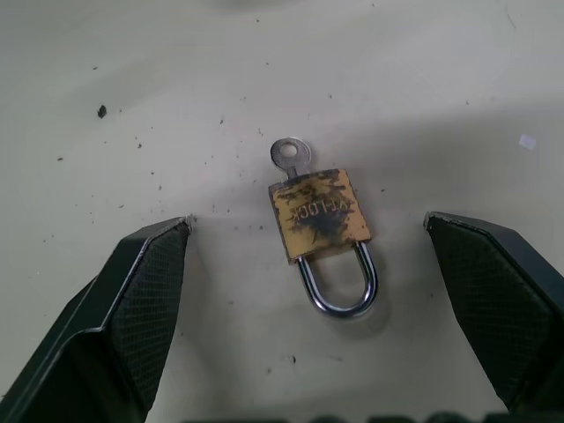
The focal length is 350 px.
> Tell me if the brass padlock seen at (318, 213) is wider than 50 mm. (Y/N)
N
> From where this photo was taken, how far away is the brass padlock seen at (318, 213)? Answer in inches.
It's roughly 3.7 in from the lens.
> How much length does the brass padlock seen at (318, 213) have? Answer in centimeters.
Roughly 5.6 cm at its longest.
